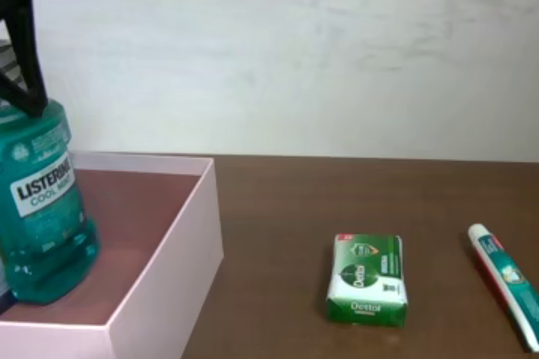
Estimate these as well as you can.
will need to grip the soap box at (368, 292), how wide is it
(in mm)
Approx. 52 millimeters.
Quick one: depth of the teal mouthwash bottle at (11, 144)? (in mm)
Approx. 294 millimeters.
Distance of the soap box at (368, 292) from the lens? (in mm)
Approx. 347 millimeters.
